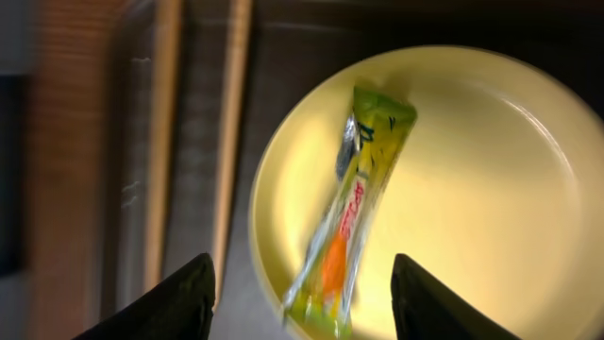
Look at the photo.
* **required lateral move for the wrapper:** Right.
* **measured fingertip distance to the yellow plate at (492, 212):** 5.0 in.
* **fingertip plane to the wrapper:** 3.3 in.
